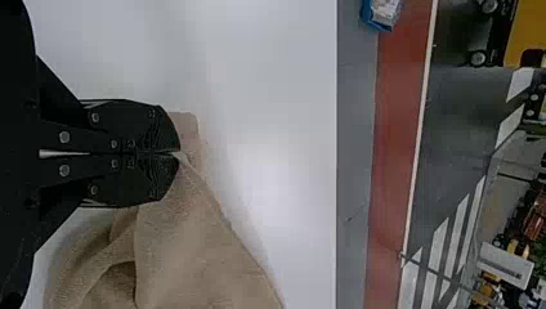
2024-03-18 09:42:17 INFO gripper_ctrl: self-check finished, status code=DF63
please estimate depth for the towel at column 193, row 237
37 centimetres
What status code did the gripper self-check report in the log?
The log reports status code DF63.
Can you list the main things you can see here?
Black gripper, tan cloth, white surface, street-like printed scene
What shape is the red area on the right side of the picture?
A long, narrow strip
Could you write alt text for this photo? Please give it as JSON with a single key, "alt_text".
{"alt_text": "A black robot gripper holding a tan cloth over a white surface, beside a sideways street scene with a red strip and white stripes."}
